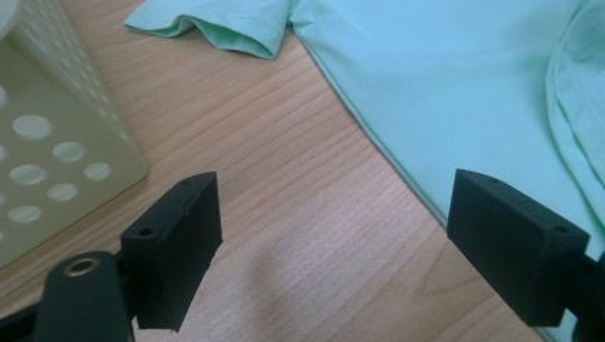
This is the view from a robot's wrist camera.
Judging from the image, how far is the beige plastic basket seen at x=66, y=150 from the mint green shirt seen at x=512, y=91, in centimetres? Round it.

20 centimetres.

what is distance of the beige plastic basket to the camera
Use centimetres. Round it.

11 centimetres.

